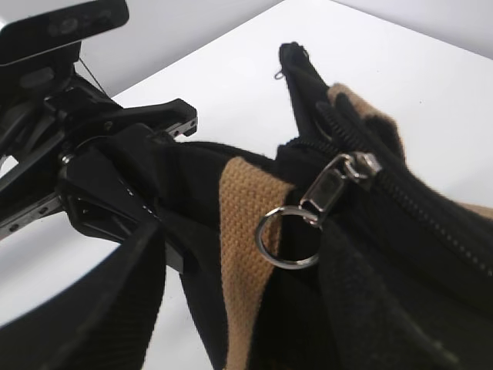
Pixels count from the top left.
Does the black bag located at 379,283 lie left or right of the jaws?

Right

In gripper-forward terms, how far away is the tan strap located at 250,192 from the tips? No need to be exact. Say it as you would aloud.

Seven millimetres

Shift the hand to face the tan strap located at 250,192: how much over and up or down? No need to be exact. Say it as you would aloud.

Two millimetres right and seventeen millimetres up

